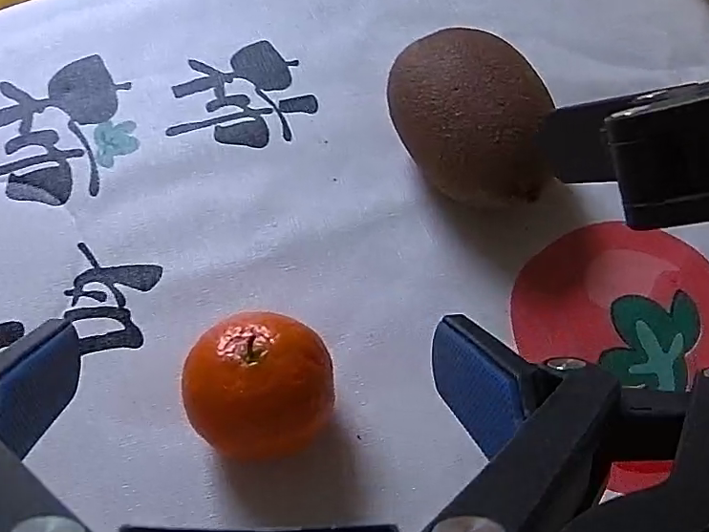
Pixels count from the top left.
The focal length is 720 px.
Split the photo with one vertical cut so the kiwi and the tangerine at x=257, y=379 land in different parts: is the kiwi in the right or left part?
1. left 2. right
=> 2
For a grab at the centre of this view, which way should the robot correct to get the kiwi, right or left?
1. right 2. left
=> 1
If the photo were flipped upside down, which of the kiwi or the tangerine at x=257, y=379 would end up nearer the bottom edge?
1. the kiwi 2. the tangerine
=> 1
Rotate this image 180 degrees: would the kiwi then appear lower than the tangerine at x=257, y=379?
1. yes 2. no
=> 1
